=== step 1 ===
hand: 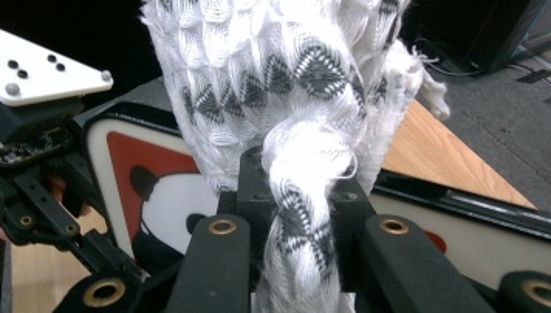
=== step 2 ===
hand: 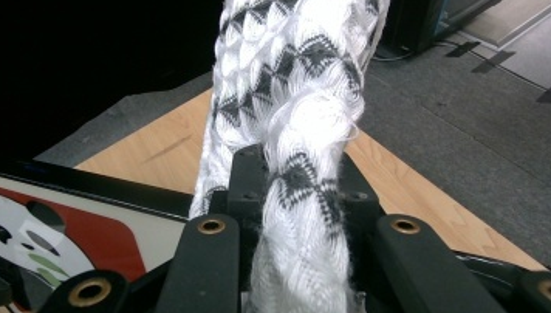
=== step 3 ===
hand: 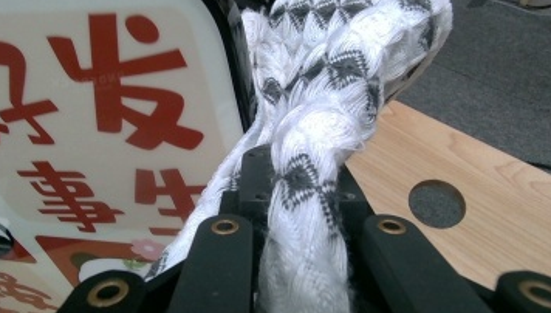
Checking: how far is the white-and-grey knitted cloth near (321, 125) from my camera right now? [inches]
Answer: 3.1 inches
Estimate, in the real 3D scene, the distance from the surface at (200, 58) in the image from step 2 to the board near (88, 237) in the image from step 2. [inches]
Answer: 50.4 inches
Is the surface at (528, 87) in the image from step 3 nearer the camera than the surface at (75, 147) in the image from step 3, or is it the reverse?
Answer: The surface at (75, 147) in the image from step 3
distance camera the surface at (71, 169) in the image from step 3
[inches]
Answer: 5.6 inches
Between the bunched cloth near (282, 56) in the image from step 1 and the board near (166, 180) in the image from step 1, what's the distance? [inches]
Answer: 4.0 inches
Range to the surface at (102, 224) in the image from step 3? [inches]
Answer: 6.5 inches
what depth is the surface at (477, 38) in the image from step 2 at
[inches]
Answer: 61.7 inches
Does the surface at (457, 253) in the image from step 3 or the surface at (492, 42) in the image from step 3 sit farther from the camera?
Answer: The surface at (492, 42) in the image from step 3
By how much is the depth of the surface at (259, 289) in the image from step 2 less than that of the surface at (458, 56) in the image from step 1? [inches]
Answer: 53.7 inches
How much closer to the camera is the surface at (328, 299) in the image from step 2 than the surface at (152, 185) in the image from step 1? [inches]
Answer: 3.5 inches
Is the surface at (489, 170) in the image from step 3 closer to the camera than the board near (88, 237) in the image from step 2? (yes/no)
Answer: No
